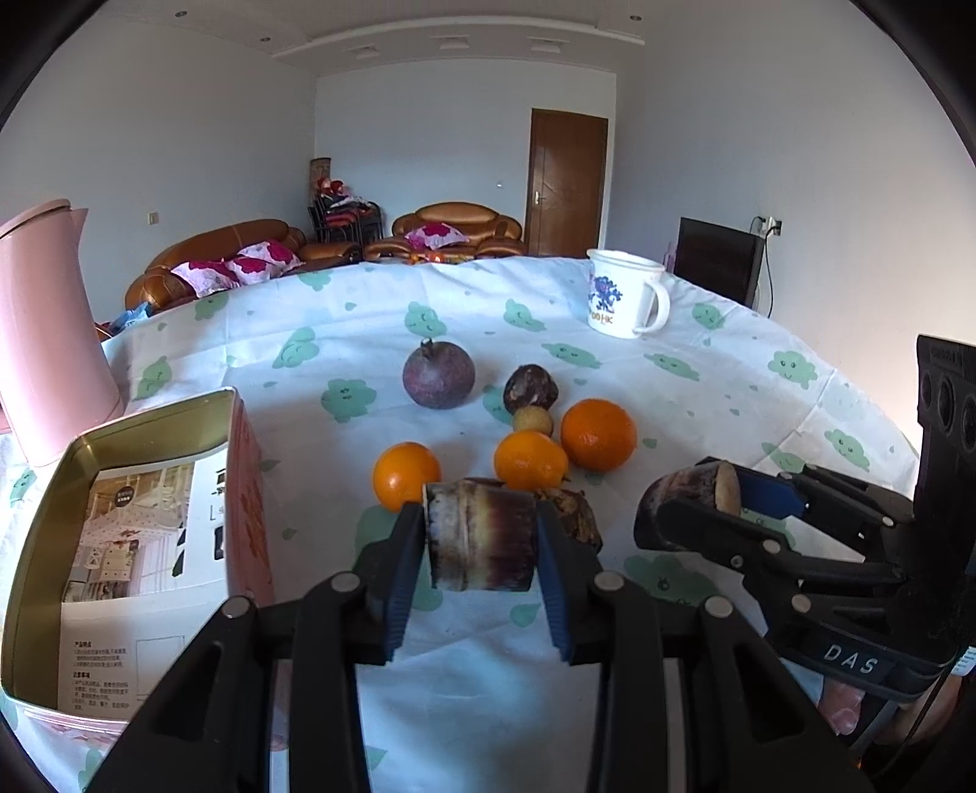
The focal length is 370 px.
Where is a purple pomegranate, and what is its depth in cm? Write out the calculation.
Location: (438, 374)
Opposite edges: (403, 371), (474, 379)
Apparent size = √((474 - 403)² + (379 - 371)²) = 71 px
Actual size ≈ 5.1 cm
Distance from the camera = focal length × actual size / apparent size = 370 × 5.1 / 71 = 26.6 cm
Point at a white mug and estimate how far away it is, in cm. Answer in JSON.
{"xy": [623, 293], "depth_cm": 39.5}
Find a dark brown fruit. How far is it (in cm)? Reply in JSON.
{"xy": [529, 388], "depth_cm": 25.7}
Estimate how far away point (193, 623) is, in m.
0.11
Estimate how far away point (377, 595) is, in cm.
7.4
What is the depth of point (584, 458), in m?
0.21
